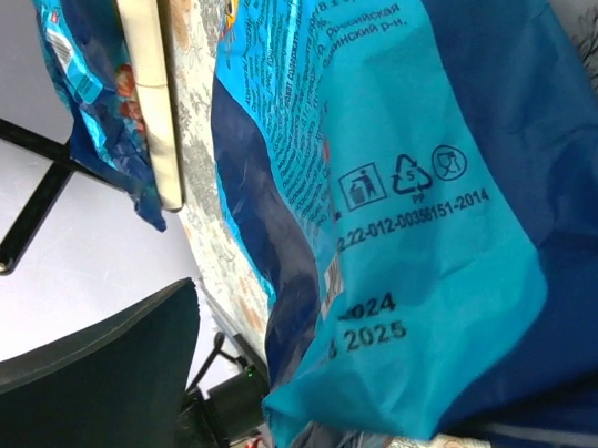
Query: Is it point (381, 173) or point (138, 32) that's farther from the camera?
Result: point (138, 32)
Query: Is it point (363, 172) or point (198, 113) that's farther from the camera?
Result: point (198, 113)
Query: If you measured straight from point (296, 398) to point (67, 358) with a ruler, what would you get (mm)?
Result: 43 mm
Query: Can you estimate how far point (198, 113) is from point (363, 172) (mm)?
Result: 325 mm
